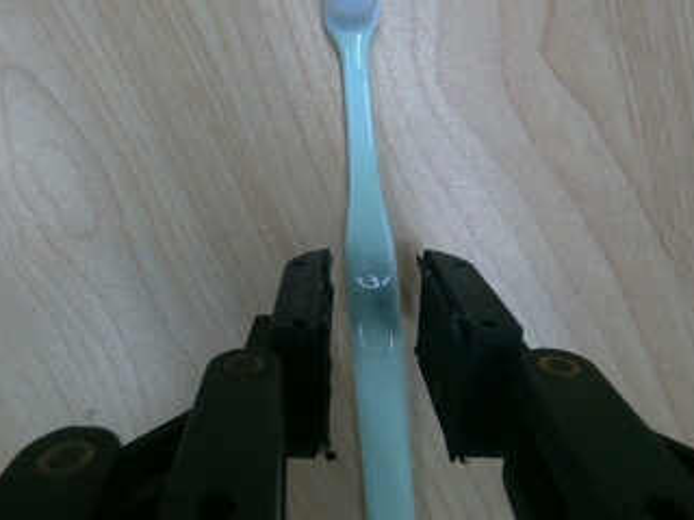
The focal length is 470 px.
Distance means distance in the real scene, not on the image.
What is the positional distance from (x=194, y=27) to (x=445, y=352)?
9.1 cm

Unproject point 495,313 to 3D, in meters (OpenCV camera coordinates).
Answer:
(0.023, 0.008, 0.075)

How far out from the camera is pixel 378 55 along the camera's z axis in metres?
0.11

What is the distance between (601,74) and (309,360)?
9.6cm

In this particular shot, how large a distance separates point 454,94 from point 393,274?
0.147 feet

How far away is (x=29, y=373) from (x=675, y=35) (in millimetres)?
179

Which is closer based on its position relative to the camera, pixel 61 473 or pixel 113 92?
pixel 61 473

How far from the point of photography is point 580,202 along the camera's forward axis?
0.12 metres

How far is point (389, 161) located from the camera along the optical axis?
0.372 ft

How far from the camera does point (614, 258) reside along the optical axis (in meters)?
0.12

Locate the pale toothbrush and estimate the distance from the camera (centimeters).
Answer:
(369, 282), 11.5 centimeters

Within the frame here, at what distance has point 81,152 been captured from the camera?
112 mm

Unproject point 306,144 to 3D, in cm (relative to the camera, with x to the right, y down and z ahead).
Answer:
(-1.0, -2.8, 11.2)

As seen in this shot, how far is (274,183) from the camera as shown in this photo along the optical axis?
114 millimetres

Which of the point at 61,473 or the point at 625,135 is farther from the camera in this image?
the point at 625,135

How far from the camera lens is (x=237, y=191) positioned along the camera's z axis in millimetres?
114

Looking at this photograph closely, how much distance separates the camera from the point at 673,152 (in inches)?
4.49
